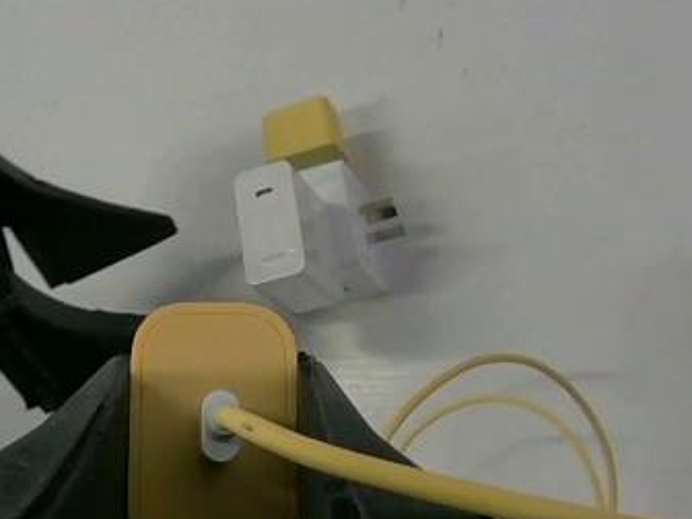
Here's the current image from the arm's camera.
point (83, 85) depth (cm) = 56.4
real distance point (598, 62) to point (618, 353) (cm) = 15.9
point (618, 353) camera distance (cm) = 41.4
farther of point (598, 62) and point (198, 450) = point (598, 62)
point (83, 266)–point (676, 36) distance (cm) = 34.1
